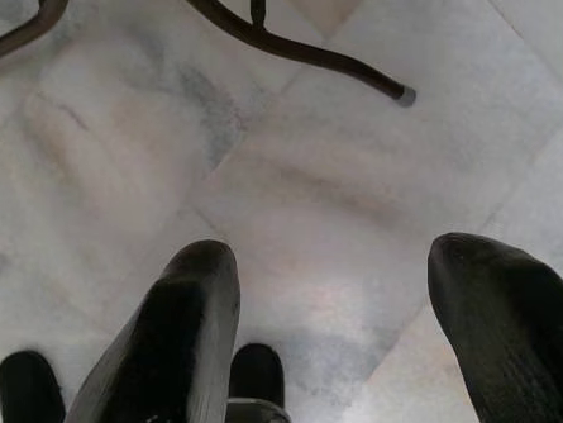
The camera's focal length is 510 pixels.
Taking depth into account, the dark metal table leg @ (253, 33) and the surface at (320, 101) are 17.6 centimeters apart.
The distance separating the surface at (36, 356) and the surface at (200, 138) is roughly 34.8 centimeters.
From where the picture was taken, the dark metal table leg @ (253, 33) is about 55.4 centimeters away.
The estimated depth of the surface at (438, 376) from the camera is 63.2 centimeters.
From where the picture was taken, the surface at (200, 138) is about 69.2 centimeters away.
